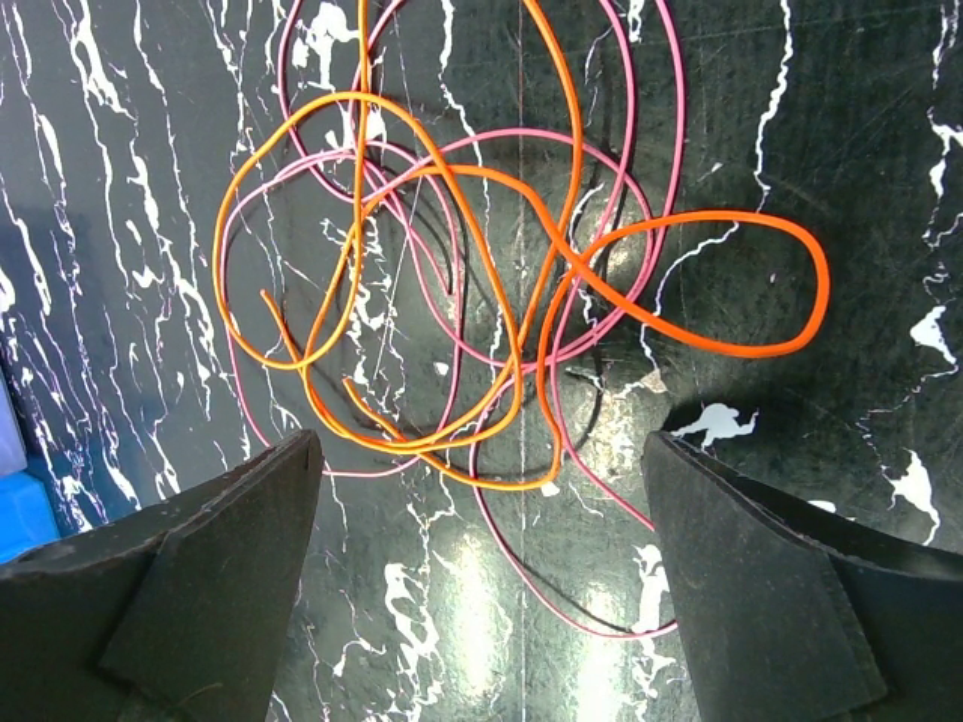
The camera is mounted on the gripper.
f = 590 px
> What's the forward offset of the blue bin at 27,525 from the fingertips along the tool axis? A rough figure will do. Tell me briefly.
Roughly 98 mm.
> Does the blue bin at 27,525 lie on the left-hand or right-hand side of the gripper? Tell me briefly.
Looks like left.
